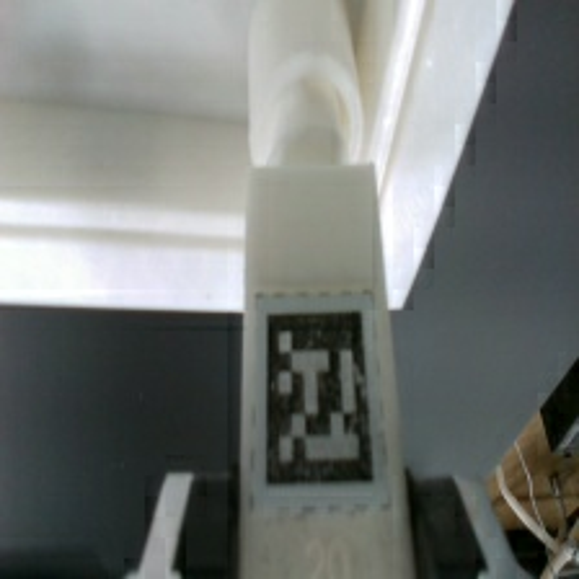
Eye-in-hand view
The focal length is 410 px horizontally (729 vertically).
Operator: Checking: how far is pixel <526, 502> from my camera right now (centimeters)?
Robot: 229.2
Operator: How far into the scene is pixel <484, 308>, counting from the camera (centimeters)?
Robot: 21.4
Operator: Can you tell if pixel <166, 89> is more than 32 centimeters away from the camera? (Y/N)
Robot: N
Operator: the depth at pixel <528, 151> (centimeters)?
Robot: 16.5
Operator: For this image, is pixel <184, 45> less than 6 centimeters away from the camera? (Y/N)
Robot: N
